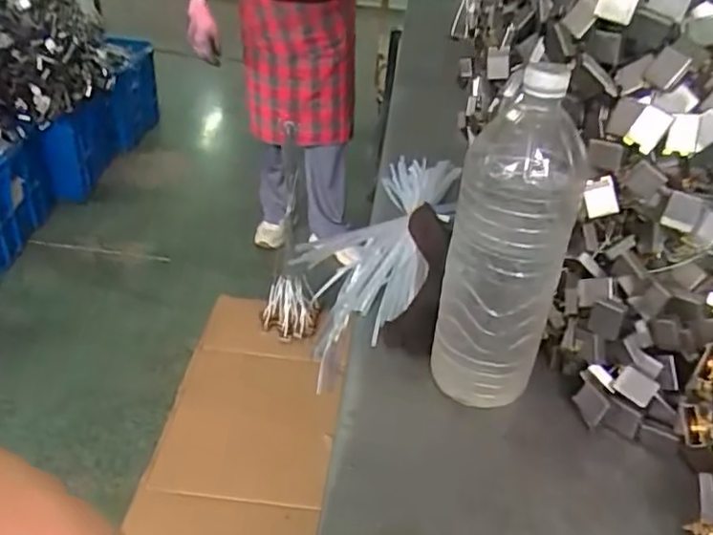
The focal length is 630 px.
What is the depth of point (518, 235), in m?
0.513
